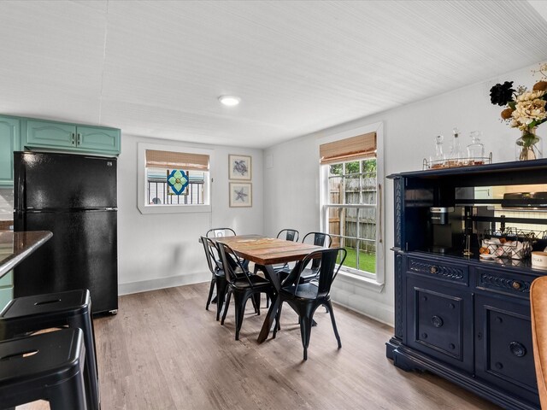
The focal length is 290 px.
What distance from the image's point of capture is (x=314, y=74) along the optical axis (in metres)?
2.25

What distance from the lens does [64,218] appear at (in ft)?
10.5

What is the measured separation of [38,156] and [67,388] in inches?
122

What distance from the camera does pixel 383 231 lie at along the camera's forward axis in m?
3.26

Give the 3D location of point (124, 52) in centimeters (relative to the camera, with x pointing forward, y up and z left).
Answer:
(189, 99, 96)

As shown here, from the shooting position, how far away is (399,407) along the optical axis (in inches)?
73.4

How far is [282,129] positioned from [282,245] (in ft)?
5.34

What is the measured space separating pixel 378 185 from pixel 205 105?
2.05 m

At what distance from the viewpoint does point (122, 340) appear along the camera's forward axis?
2.82 meters

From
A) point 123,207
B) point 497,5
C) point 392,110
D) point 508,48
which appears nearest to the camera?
point 497,5

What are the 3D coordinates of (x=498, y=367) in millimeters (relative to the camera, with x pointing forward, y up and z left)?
(1820, -1013, -1401)

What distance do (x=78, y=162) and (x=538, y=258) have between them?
410cm

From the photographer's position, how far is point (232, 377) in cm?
221

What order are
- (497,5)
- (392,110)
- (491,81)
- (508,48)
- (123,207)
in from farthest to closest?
(123,207)
(392,110)
(491,81)
(508,48)
(497,5)

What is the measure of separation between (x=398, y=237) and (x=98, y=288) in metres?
3.28

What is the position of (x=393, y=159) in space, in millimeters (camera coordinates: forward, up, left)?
(3141, 491, -1289)

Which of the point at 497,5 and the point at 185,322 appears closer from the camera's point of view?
the point at 497,5

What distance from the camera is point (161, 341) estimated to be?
280 centimetres

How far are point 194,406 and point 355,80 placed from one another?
8.67 feet

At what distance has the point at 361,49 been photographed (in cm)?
187

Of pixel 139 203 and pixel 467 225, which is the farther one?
pixel 139 203

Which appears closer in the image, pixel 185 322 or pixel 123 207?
pixel 185 322

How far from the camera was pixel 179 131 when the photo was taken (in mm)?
4031
